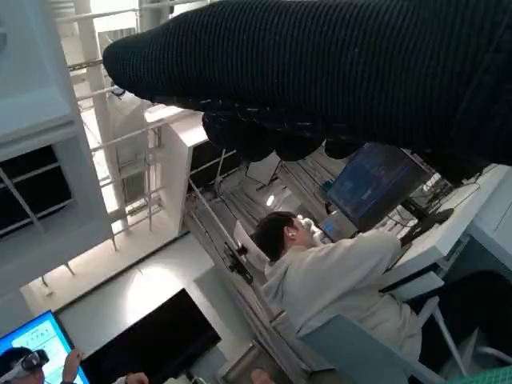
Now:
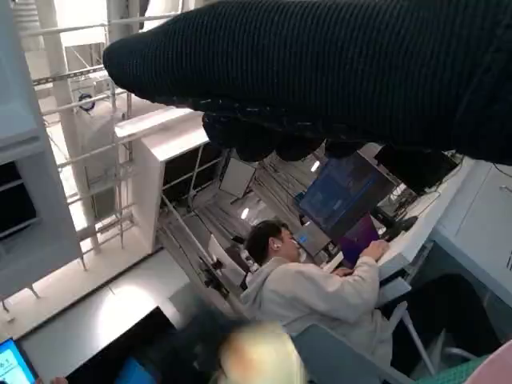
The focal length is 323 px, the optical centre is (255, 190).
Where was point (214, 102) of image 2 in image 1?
on the gripper
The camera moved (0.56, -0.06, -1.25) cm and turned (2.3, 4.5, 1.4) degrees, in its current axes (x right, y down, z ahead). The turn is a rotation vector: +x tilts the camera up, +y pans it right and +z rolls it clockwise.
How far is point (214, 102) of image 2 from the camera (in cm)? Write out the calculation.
Match in image 1: it moves with the camera, so can't triangulate
Depth by eye ≈ 8.0 cm
